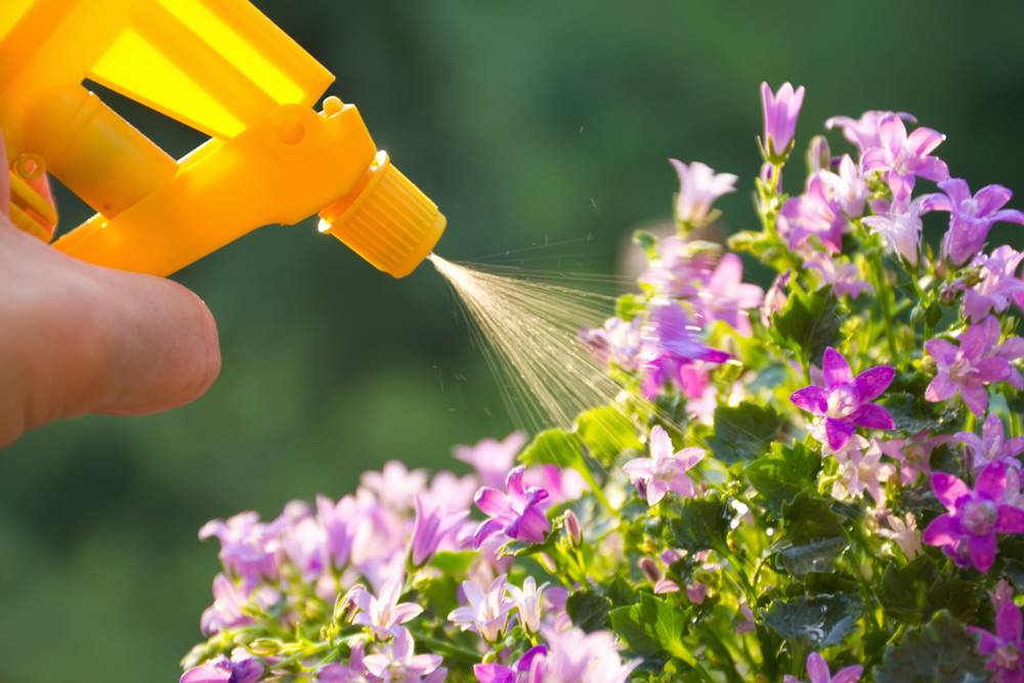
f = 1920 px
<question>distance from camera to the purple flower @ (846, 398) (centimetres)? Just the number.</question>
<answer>41.5</answer>
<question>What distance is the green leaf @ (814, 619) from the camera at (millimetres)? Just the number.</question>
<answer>409</answer>
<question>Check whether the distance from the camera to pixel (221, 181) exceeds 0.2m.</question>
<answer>yes</answer>
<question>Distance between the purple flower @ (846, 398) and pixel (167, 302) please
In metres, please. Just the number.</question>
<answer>0.147</answer>
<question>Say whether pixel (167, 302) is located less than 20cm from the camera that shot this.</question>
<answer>no</answer>
